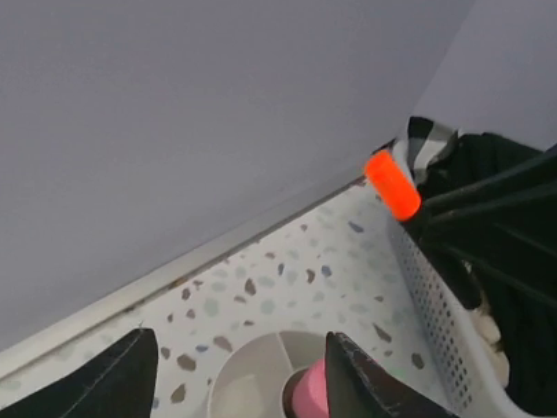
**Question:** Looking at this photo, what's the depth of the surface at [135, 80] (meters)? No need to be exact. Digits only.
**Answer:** 0.37

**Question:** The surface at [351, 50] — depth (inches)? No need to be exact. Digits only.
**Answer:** 22

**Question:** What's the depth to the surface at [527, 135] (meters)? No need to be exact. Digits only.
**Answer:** 0.71

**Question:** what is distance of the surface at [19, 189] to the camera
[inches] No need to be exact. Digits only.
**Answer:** 14

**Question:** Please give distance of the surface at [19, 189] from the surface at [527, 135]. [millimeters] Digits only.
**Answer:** 621

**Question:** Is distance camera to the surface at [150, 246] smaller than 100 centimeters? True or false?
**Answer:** True.

